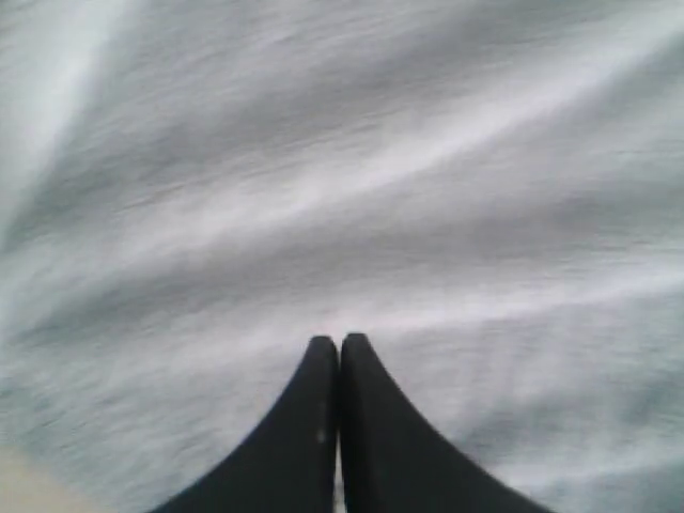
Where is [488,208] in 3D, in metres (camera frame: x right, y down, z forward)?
(0.046, -0.008, 0.163)

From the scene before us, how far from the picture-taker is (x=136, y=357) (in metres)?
0.163

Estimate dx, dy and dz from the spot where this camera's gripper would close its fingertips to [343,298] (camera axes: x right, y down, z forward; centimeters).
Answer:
(0.2, -1.1, 4.6)

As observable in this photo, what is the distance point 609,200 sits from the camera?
0.544 feet

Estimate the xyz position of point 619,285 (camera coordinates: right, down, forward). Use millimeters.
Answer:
(91, 17, 173)

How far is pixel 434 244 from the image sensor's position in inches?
6.47

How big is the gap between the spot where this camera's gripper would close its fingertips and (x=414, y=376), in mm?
60

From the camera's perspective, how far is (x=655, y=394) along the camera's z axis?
0.183m

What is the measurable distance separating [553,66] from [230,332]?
0.125 meters

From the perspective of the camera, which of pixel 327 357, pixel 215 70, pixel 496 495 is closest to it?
pixel 496 495

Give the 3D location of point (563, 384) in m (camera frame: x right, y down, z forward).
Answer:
(0.076, 0.051, 0.180)

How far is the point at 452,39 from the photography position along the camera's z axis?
0.490 ft

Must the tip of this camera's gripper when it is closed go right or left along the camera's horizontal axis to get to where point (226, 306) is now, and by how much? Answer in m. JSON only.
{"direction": "left", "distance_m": 0.035}

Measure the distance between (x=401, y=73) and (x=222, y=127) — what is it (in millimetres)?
53

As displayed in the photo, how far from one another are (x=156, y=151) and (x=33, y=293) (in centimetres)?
5.6

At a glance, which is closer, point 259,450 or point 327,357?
point 259,450

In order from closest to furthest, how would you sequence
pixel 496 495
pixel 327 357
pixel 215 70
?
1. pixel 496 495
2. pixel 327 357
3. pixel 215 70

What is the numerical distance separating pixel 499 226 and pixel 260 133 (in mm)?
79

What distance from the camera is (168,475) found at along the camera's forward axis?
0.171 meters

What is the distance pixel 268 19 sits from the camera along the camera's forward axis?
5.73 inches

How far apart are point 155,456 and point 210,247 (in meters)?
0.070

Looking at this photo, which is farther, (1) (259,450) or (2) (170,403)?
(2) (170,403)

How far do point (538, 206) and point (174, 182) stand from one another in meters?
0.110

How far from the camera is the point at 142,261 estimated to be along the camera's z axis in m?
0.158

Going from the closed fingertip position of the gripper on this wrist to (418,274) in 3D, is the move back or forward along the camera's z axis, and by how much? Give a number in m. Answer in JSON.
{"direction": "forward", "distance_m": 0.046}

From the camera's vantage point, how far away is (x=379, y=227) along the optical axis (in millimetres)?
162

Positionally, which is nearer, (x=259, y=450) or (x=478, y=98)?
(x=259, y=450)
